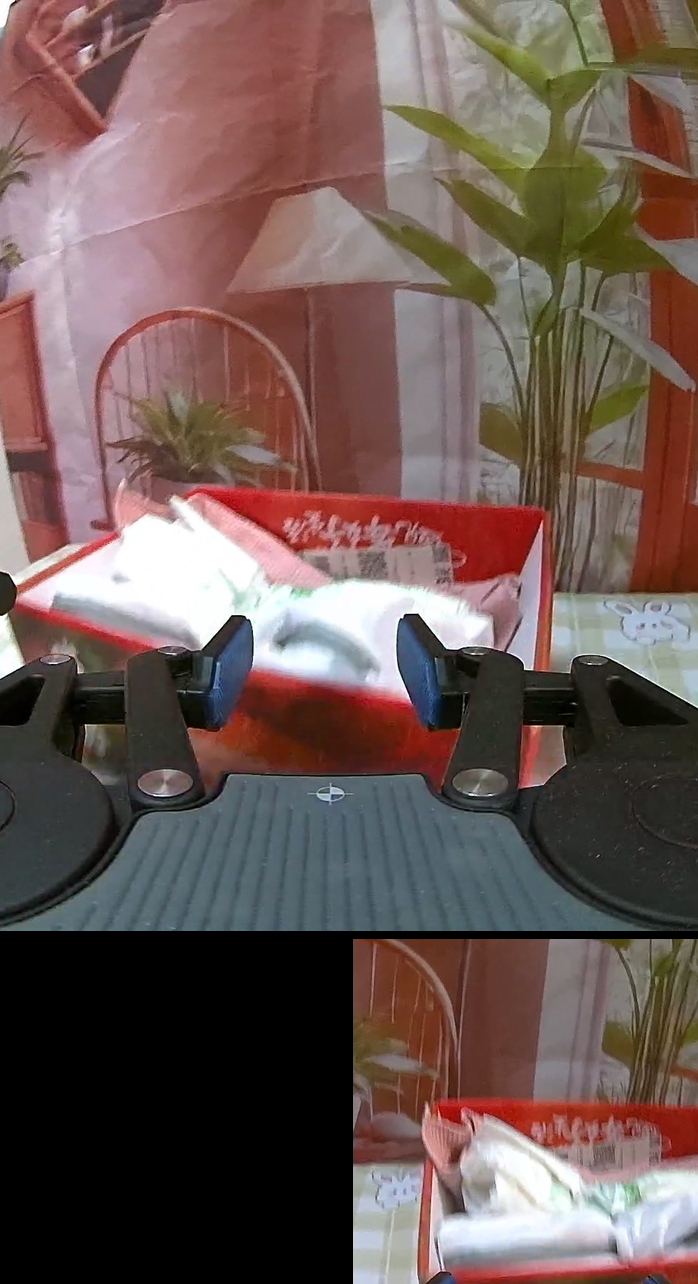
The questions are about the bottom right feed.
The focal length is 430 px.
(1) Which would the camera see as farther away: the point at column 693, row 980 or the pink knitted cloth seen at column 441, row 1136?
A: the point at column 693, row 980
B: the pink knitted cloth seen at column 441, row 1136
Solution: A: the point at column 693, row 980
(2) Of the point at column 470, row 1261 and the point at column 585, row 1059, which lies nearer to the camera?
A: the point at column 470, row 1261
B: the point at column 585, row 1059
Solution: A: the point at column 470, row 1261
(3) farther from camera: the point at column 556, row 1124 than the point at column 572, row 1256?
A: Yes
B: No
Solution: A: Yes
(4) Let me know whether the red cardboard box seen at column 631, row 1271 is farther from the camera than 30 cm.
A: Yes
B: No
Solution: B: No
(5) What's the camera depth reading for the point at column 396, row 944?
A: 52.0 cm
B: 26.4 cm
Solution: A: 52.0 cm
